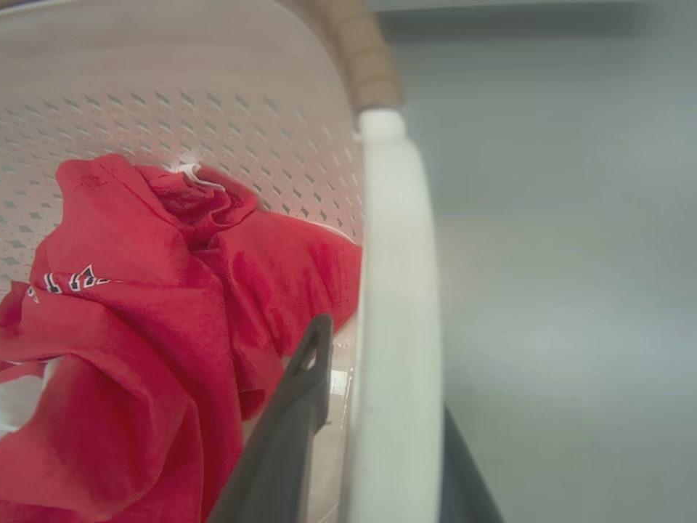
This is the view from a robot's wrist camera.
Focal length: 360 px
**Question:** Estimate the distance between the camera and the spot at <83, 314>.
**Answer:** 13.7 cm

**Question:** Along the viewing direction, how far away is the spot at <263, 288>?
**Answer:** 16.2 cm

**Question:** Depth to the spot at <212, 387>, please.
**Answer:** 15.3 cm

